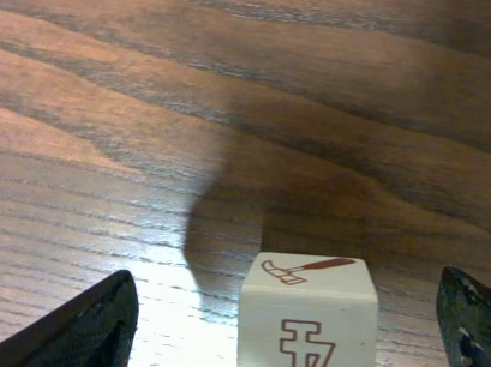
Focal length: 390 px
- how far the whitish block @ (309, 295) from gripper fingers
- Something like 0.6 in.
